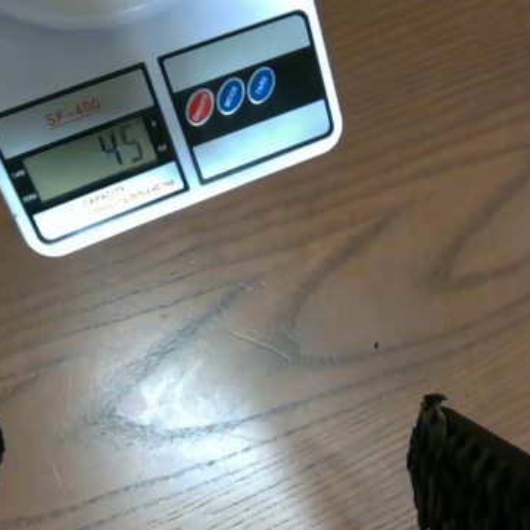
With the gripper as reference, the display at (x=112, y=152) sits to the left.
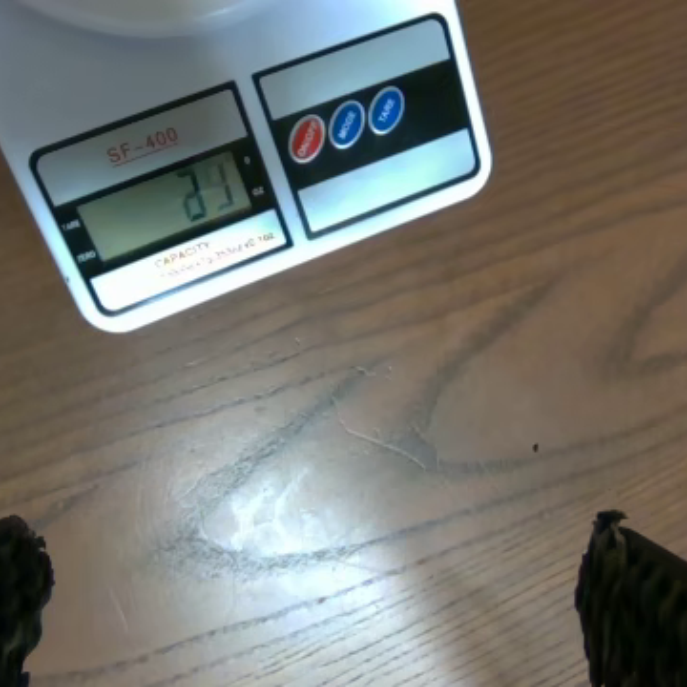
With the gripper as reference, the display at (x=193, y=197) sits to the left.
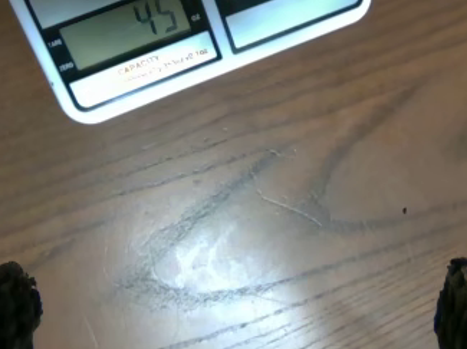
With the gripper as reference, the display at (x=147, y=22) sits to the left.
